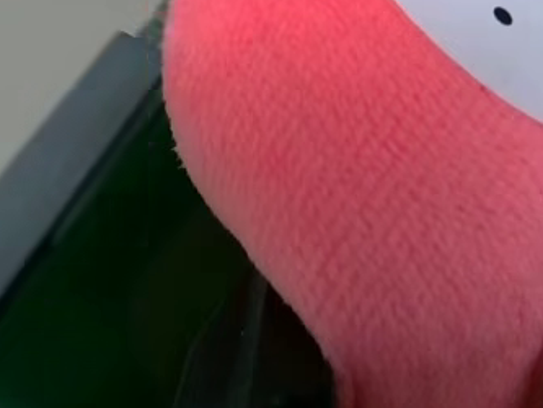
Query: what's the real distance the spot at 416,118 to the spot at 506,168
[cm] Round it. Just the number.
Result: 1
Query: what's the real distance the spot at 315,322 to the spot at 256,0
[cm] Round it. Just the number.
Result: 4
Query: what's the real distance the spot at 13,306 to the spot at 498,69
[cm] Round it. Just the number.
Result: 9
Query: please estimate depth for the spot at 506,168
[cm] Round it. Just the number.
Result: 6
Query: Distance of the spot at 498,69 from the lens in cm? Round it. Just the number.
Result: 7
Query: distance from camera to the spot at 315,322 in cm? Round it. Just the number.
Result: 7
